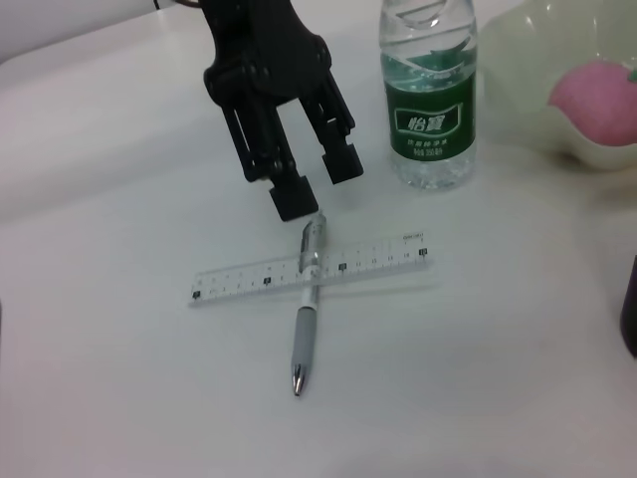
How much distance separates the camera from pixel 415,193? Report lengths in millimeters. Number only.
Answer: 430
Could you check which is nearer to the camera, pixel 340,257 or pixel 400,363?
Answer: pixel 400,363
For this image, is the camera closer to pixel 172,178 or not, when compared with pixel 117,459? Reply YES or NO.
Answer: NO
At what distance from the camera does pixel 236,292 appear? Report lengths in millimeters. Number only.
Answer: 389
the depth at pixel 276,54? Report lengths in millimeters. Number only.
Answer: 315
how far is pixel 340,257 from pixel 276,54 in real life
Report lengths in millimeters. Number only.
Answer: 135
